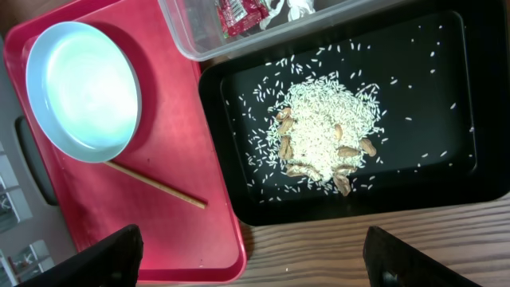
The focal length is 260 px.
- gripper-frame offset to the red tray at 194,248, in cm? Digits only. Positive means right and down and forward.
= -8.8, 22.7, 20.8
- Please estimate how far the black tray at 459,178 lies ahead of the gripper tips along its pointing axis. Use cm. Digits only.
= 15.8
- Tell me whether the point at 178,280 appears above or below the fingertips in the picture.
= below
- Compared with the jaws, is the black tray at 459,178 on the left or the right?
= right
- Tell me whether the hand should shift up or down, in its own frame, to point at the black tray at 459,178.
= down
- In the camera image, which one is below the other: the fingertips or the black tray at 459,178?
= the fingertips
